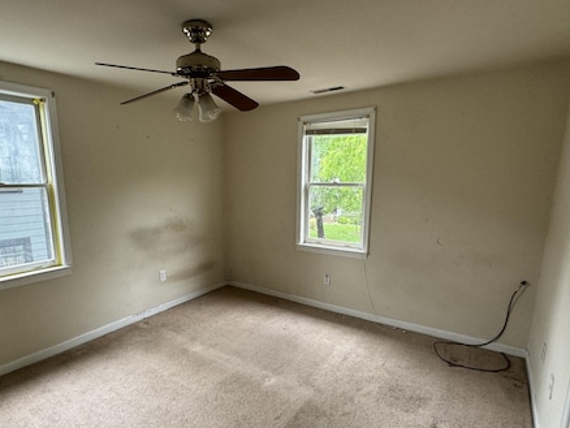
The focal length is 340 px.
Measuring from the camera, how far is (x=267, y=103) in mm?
4005

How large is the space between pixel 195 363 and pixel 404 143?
2.69m

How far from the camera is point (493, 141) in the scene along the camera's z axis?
2.98 metres

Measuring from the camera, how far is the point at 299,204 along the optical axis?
3.99 meters

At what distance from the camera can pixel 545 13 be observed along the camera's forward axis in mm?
1998

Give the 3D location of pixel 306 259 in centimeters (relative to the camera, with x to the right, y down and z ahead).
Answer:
(23, 55, 402)

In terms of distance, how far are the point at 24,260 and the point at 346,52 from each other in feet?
9.58

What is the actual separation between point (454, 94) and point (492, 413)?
2.43 m

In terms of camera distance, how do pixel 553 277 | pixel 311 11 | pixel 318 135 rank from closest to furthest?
pixel 311 11, pixel 553 277, pixel 318 135

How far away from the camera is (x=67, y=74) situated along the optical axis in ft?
9.11

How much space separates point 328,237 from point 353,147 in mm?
1002

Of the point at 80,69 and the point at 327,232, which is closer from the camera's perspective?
the point at 80,69

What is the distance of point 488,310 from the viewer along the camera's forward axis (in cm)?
309

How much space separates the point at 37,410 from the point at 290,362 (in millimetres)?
1840

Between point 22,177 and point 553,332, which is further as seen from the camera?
point 22,177

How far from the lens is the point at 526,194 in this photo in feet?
9.48

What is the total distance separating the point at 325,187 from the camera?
3894mm

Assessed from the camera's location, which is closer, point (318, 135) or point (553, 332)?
point (553, 332)

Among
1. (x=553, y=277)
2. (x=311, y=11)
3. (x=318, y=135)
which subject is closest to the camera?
(x=311, y=11)

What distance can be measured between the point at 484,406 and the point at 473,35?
234cm

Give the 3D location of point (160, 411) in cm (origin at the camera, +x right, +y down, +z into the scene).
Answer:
(-82, 130, 208)

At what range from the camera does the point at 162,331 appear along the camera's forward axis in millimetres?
3226

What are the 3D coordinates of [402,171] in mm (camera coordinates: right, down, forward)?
(1074, -377, 3376)
